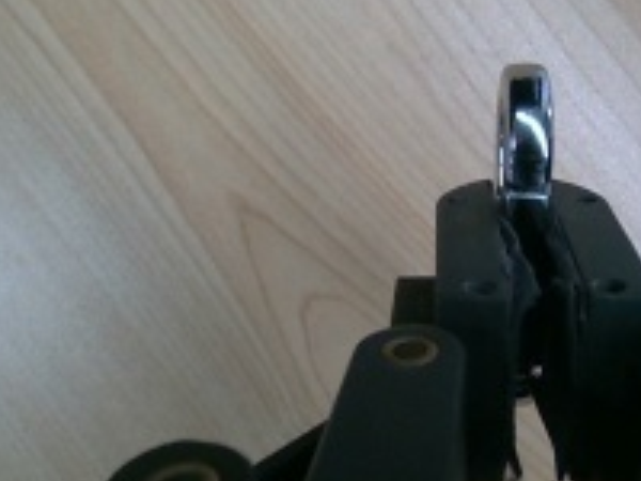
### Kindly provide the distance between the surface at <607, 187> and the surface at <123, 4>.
13.5cm

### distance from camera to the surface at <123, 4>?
18.9cm

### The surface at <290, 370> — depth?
18.3cm

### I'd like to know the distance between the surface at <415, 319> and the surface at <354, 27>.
11.4cm

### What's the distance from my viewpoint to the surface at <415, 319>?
8.8cm

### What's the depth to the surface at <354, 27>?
18.1cm

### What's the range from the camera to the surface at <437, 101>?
17.8cm

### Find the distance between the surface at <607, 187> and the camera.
17.3cm

